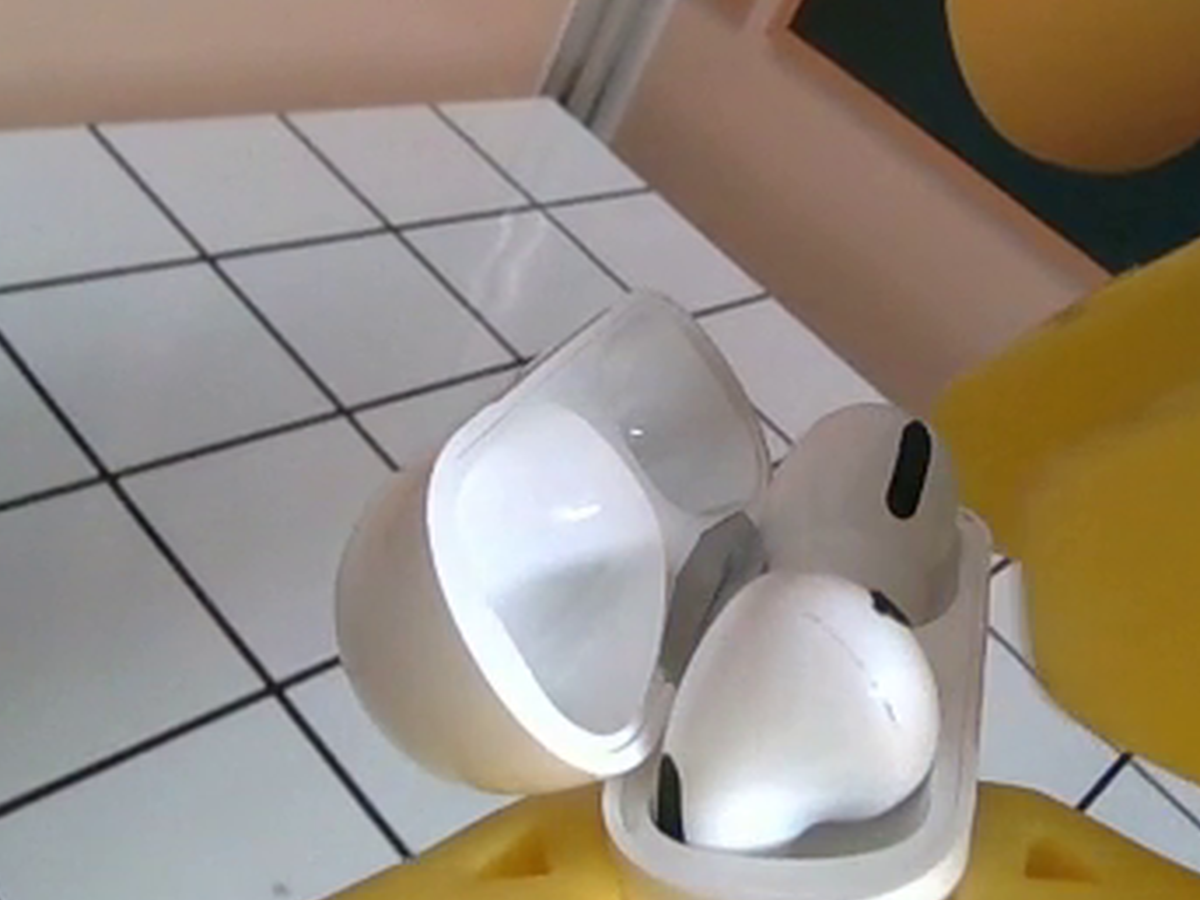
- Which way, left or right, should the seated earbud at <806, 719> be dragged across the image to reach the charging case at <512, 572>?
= left
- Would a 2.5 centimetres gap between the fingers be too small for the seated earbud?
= Nope
